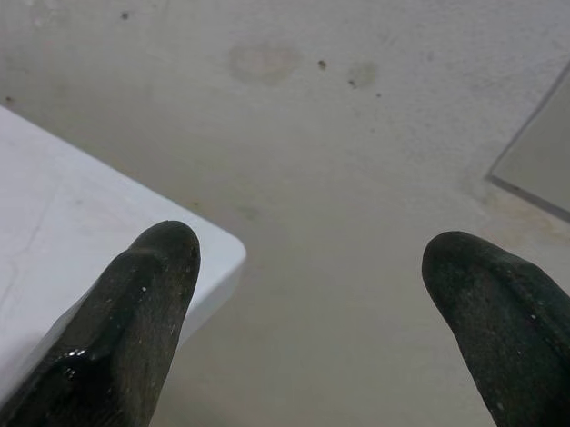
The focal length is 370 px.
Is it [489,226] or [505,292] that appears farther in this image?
[489,226]

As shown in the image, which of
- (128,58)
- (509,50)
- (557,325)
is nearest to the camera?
(557,325)

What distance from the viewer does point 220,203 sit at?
0.437 meters

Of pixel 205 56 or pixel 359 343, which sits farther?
pixel 359 343

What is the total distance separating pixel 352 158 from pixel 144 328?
12.72 inches

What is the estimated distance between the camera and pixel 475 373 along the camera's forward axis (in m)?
0.080

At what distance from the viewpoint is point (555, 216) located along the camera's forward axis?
32.3 centimetres

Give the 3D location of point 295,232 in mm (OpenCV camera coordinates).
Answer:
(12, 21, 417)

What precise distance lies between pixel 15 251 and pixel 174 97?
9.49 inches

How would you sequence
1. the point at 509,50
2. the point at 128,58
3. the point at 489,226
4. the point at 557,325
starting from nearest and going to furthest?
the point at 557,325 → the point at 509,50 → the point at 489,226 → the point at 128,58

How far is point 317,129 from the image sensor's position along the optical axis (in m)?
0.369

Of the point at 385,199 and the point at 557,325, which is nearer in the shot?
the point at 557,325

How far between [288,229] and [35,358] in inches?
14.31

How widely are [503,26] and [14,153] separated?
413mm

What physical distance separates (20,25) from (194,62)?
243 millimetres

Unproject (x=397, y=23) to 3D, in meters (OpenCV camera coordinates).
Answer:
(0.097, -0.163, 0.315)

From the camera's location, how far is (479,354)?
7.8 centimetres

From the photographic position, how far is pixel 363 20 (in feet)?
1.060

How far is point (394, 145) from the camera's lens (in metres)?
0.350

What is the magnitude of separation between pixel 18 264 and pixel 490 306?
0.818 ft

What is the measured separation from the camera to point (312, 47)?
0.344m

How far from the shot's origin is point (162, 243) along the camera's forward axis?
0.086m

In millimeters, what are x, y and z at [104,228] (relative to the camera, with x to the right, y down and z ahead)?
(-135, 11, 276)
